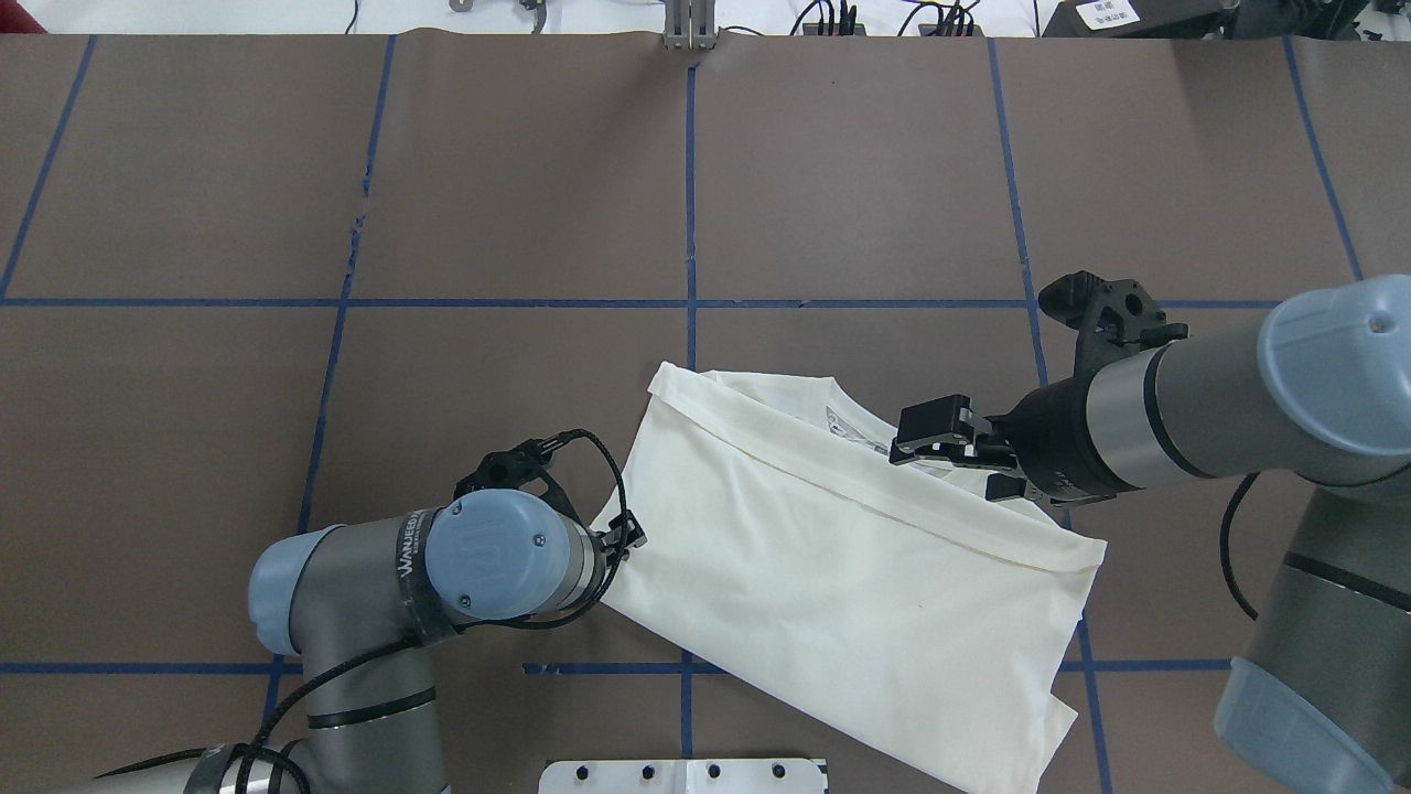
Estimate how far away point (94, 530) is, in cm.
79.3
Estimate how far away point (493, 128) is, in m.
0.982
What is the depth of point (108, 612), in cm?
76.4
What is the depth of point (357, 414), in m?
0.849
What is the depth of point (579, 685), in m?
0.753
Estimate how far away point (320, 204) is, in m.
0.940
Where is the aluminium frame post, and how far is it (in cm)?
(688, 24), 98.9 cm
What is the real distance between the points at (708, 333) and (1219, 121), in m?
0.722
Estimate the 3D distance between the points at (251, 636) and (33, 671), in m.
0.201
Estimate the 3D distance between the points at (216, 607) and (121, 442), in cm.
22.3
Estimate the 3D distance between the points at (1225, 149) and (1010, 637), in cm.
70.0
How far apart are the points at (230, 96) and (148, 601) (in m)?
0.636
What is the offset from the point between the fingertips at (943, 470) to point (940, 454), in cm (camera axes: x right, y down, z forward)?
-2.1, -1.7, -6.4
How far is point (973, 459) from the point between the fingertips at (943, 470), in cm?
8.3
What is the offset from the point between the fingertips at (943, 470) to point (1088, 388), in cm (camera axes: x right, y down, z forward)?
3.4, -6.3, -16.5
